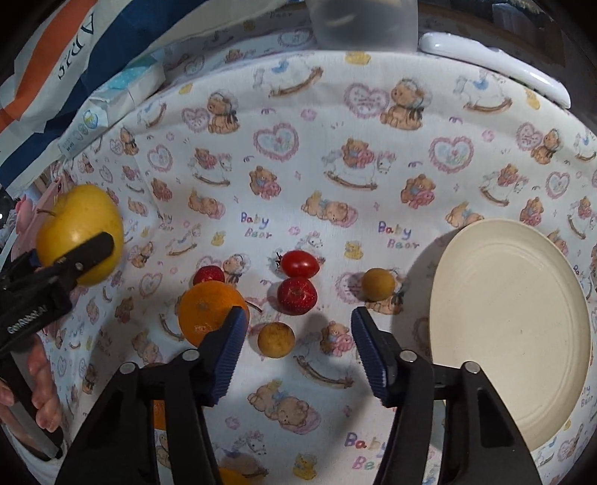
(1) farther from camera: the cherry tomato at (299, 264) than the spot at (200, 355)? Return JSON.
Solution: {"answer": true}
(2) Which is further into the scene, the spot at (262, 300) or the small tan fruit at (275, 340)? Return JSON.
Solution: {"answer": "spot at (262, 300)"}
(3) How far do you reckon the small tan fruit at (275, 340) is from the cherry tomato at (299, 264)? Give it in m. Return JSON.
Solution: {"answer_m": 0.058}
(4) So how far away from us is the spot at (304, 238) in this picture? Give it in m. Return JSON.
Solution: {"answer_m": 0.204}
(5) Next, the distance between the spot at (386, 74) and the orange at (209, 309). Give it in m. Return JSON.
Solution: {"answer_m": 0.183}
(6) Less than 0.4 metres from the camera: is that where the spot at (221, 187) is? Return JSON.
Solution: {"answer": true}
